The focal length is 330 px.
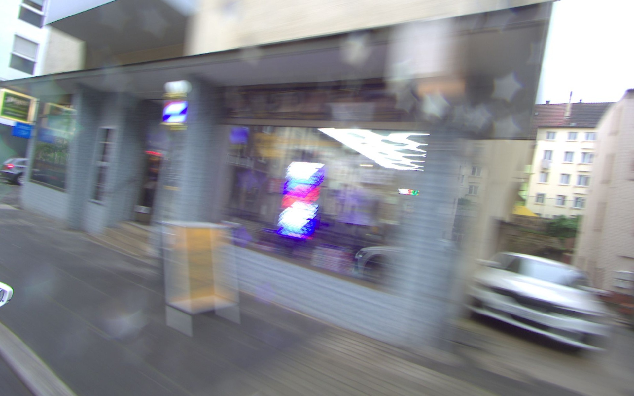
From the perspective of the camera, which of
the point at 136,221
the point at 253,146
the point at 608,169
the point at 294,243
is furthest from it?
the point at 608,169

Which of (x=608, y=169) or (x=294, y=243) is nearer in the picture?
(x=294, y=243)

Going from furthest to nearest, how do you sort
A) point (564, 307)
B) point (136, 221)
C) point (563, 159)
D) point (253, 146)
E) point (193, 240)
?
point (563, 159), point (136, 221), point (253, 146), point (564, 307), point (193, 240)

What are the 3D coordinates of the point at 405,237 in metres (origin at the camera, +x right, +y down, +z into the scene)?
(1.01, 0.34, 3.75)

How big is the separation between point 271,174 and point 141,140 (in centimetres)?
331

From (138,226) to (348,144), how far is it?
5.45 meters

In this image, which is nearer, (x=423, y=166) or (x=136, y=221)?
(x=423, y=166)

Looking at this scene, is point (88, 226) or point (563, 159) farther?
point (563, 159)

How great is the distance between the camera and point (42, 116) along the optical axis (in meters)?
9.66

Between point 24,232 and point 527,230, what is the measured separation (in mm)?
41053

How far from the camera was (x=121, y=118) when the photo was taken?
739cm

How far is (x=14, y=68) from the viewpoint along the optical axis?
20.5 meters

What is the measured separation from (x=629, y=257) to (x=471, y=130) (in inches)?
842

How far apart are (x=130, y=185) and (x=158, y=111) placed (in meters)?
1.83

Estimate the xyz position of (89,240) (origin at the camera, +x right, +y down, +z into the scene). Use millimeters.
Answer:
(-4952, 706, 7046)

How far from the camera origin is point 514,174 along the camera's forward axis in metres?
10.1

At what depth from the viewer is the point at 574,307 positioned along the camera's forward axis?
518 cm

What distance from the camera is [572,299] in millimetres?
5357

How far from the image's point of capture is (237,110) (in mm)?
5487

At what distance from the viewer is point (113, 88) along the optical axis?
23.9ft

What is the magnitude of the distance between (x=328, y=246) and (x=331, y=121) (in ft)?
5.45

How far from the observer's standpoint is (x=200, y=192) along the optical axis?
222 inches

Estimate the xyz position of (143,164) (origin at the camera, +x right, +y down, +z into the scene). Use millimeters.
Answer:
(-4187, -975, 7805)
